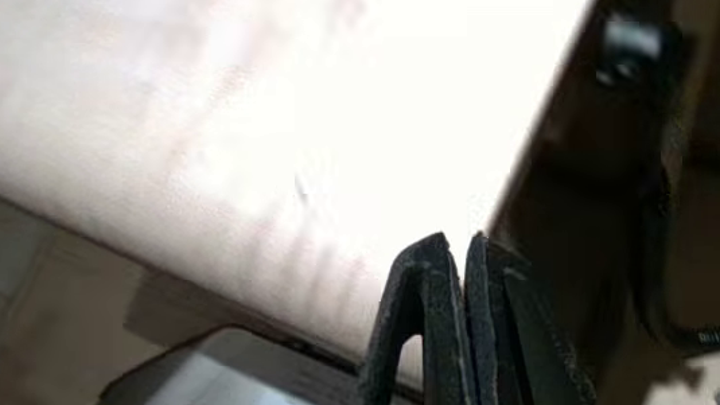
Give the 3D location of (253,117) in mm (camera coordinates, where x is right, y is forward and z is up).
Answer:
(-41, 341, 32)

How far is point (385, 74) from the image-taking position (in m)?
0.333

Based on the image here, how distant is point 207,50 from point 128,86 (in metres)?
0.036

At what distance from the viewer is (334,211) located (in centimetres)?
32.0

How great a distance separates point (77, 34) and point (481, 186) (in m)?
0.186

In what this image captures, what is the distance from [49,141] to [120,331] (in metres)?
0.956

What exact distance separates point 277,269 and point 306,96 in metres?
0.068

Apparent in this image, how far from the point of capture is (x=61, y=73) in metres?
0.372

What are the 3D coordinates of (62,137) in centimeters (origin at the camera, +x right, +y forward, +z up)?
(-12.1, 36.3, 2.6)

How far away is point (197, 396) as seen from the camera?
0.904m

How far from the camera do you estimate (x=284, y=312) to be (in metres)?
0.326

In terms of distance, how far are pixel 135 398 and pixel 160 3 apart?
2.082 feet

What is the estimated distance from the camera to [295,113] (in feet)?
1.106

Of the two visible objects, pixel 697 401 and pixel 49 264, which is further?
pixel 49 264

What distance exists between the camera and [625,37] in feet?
1.116

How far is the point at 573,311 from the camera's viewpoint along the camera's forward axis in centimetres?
105.8

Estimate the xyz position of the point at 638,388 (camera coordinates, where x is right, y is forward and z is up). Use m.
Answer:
(0.333, 1.016, -0.222)

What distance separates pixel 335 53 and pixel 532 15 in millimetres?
75

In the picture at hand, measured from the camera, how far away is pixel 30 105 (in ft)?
1.220
